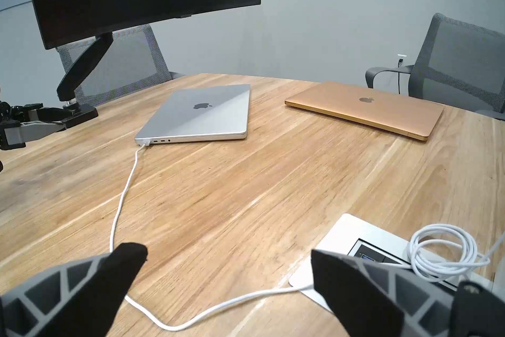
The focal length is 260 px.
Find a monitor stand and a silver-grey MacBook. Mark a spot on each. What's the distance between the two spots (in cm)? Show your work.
Monitor stand: pixel (85, 64), depth ~ 63.8 cm
Silver-grey MacBook: pixel (211, 113), depth ~ 55.8 cm
Difference in the image plane ~ 37.3 cm
Depth difference = 63.8 - 55.8 = 8.0 cm
Total distance = sqrt(difference in the image plane**2 + depth difference**2) = sqrt(37.3**2 + 8.0**2) = 38.1 cm
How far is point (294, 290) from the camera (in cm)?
23.2
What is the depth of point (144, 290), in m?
0.25
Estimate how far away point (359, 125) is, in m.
0.48
